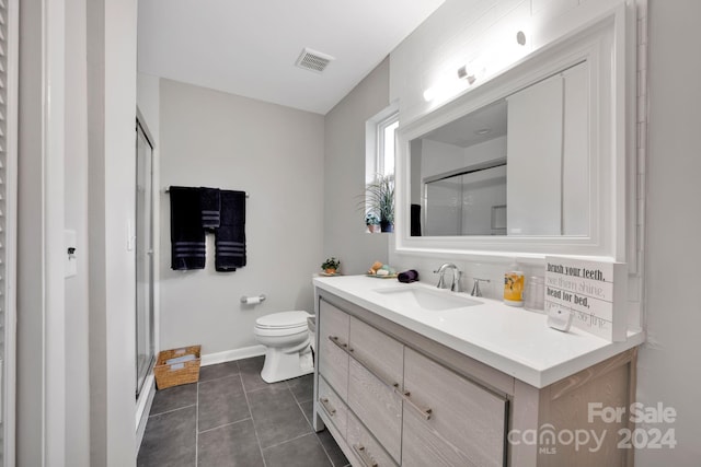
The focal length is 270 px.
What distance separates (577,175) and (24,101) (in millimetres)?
1542

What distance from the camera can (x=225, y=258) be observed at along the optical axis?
94.3 inches

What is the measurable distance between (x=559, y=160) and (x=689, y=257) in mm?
470

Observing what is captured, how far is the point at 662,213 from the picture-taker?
79 centimetres

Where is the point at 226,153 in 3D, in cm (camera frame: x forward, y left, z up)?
(246, 111, 72)

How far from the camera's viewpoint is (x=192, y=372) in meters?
2.07

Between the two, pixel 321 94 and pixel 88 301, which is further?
pixel 321 94

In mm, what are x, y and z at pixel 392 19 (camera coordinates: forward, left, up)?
(1638, -252, 1281)

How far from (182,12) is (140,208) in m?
1.20

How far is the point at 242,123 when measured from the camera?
8.29 feet

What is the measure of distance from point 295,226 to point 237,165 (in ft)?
2.55

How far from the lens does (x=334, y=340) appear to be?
1352 mm

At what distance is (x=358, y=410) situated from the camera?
1.17m

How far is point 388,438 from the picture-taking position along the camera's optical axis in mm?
990

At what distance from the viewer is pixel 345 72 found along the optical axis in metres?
2.16

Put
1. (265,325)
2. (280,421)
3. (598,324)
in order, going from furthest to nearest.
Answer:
(265,325) > (280,421) > (598,324)

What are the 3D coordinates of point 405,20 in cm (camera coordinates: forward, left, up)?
(164, -33, 128)

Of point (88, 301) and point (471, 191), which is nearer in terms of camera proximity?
point (88, 301)

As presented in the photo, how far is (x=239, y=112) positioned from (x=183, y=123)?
0.47 meters

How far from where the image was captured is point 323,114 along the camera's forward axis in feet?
9.43

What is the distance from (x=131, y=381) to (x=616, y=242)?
6.04 ft

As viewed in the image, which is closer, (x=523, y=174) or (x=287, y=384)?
(x=523, y=174)

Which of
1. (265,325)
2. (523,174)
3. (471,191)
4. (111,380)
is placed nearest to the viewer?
(111,380)
